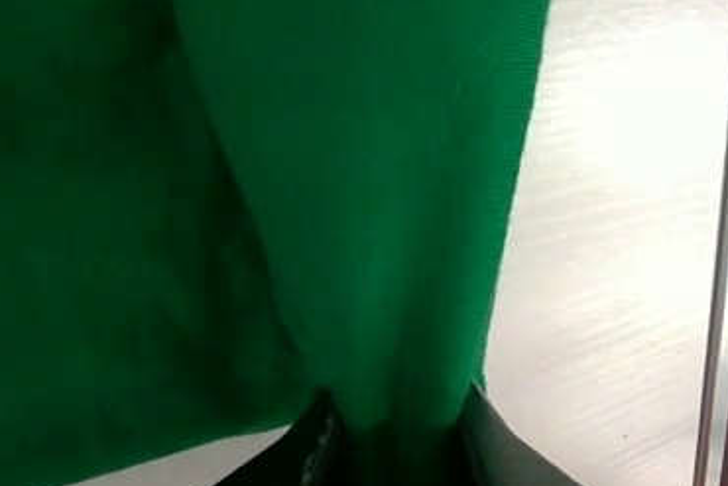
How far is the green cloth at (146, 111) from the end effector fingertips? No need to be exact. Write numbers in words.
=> Three inches
